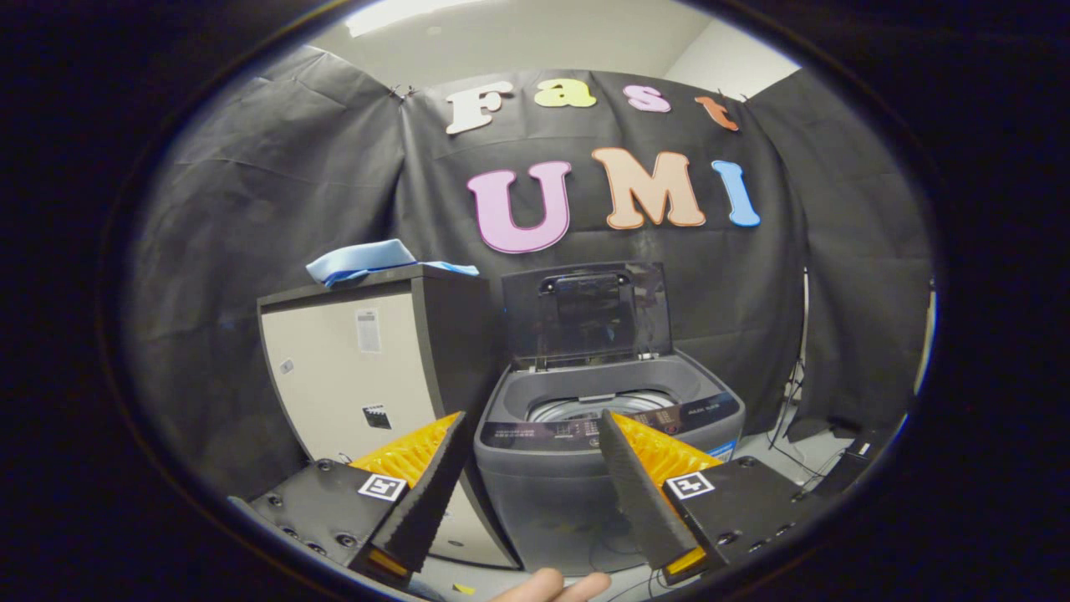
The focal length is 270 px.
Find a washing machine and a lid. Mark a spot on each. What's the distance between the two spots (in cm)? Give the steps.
Washing machine: at (596, 360), depth: about 54.9 cm
Lid: at (585, 310), depth: about 54.9 cm
Gap across the image: about 12.1 cm
Depth gap = 54.9 - 54.9 = 0.0 cm
Total distance = sqrt(gap across the image^2 + depth gap^2) = sqrt(12.1^2 + 0.0^2) = 12.1 cm
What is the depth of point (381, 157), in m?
0.645
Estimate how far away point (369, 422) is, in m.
0.281
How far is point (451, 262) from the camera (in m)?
0.771
